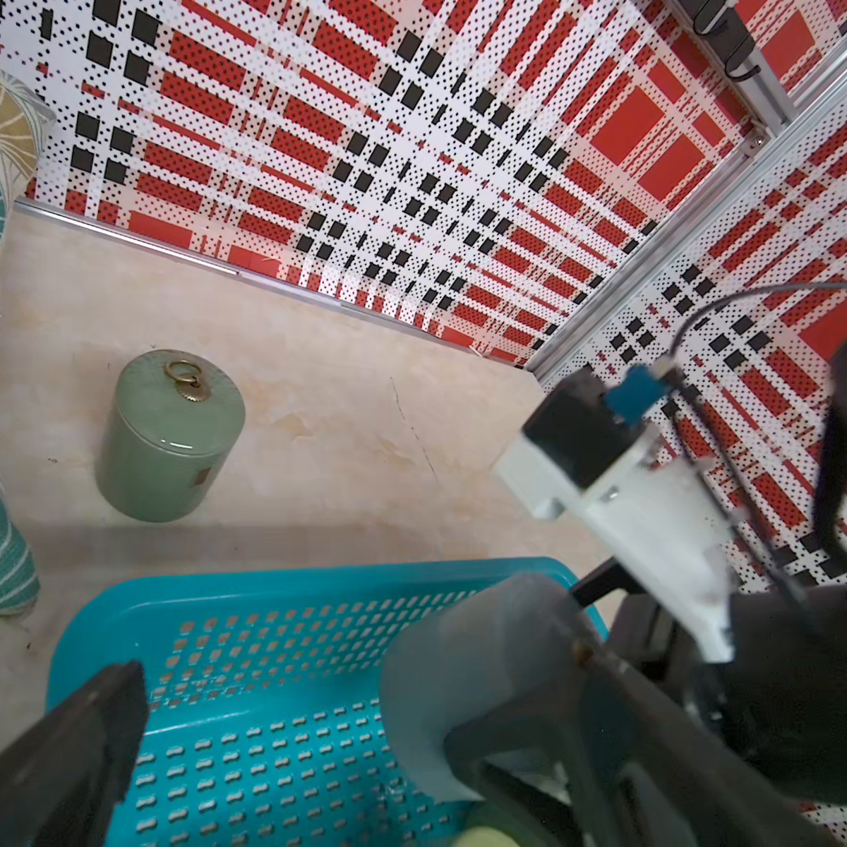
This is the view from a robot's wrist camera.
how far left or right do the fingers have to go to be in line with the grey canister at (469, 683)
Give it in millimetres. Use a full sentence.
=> To line the gripper up with the grey canister at (469, 683), it needs to move 45 mm right.
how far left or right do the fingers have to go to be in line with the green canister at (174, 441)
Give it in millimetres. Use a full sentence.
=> To line the gripper up with the green canister at (174, 441), it needs to move 111 mm left.
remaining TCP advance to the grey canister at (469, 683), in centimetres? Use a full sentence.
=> Along the tool axis, the grey canister at (469, 683) sits beyond the tool tip by 6.8 cm.
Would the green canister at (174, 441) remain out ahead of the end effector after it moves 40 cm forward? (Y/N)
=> N
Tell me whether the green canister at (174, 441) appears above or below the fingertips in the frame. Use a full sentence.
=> The green canister at (174, 441) appears above the fingertips in the frame.
